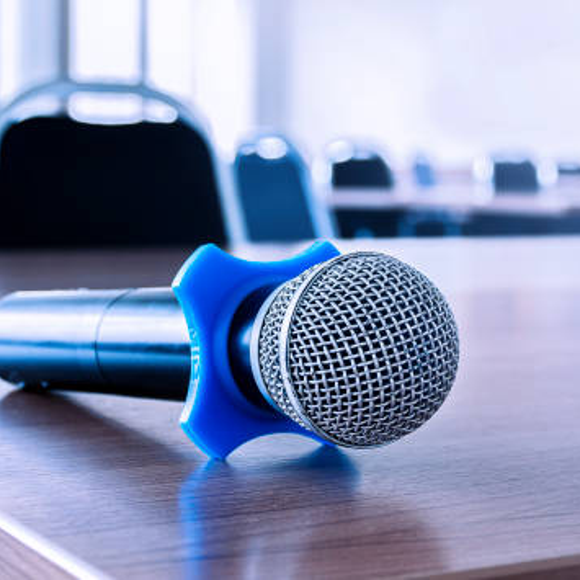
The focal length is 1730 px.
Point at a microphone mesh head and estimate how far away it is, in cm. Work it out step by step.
Location: (356, 350)
Endpoints: (252, 353), (458, 345)
Apparent size = sqrt((458 - 252)^2 + (353 - 345)^2) = 206 px
True size: about 5.8 cm
Distance from the camera = focal length * true size / apparent size = 1730 * 5.8 / 206 = 48.7 cm
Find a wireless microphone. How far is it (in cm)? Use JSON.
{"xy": [249, 347], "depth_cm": 50.0}
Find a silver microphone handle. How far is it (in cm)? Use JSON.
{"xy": [92, 342], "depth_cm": 57.4}
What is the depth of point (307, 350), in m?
0.482
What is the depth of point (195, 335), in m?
0.508
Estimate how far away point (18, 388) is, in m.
0.635
